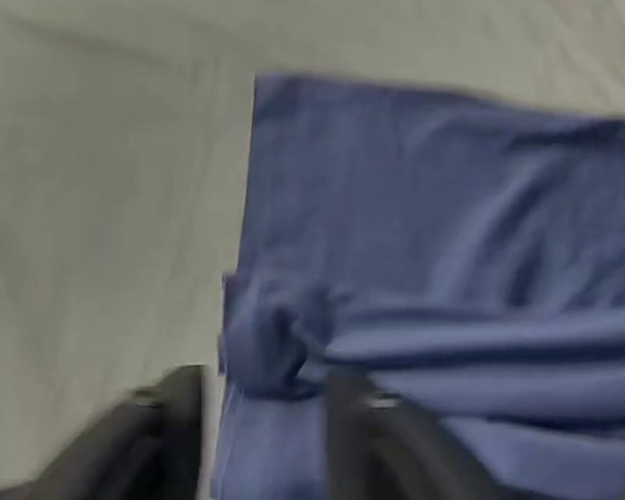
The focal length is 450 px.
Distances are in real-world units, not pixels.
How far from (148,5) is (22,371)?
0.344 metres

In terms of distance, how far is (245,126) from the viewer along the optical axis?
0.273 metres

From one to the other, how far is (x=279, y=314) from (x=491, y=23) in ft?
1.273

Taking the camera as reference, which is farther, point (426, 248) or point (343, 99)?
point (343, 99)

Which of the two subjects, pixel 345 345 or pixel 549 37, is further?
pixel 549 37

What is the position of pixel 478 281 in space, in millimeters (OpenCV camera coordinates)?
(85, 18, 224)

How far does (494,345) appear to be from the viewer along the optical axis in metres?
0.183

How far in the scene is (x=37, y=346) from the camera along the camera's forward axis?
0.583 ft

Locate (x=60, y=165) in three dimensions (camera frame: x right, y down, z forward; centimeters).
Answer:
(-14.9, -4.7, 23.7)

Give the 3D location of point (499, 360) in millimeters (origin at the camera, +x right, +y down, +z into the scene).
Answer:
(80, 49, 184)

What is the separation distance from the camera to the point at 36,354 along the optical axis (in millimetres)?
175

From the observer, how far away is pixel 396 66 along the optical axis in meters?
0.331

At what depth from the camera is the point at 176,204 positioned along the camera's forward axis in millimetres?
232

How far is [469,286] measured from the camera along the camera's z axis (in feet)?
0.727

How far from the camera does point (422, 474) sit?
2.95 inches

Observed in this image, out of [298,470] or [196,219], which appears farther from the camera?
[196,219]

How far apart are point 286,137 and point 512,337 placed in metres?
0.171

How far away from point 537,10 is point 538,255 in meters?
0.384

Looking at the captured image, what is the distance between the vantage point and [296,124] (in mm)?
277

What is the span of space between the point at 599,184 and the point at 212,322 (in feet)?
0.867

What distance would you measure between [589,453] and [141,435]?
0.171 metres

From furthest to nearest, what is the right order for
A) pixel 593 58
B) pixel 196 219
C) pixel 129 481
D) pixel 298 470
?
pixel 593 58 → pixel 196 219 → pixel 298 470 → pixel 129 481

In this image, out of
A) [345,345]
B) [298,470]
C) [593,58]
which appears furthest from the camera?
[593,58]
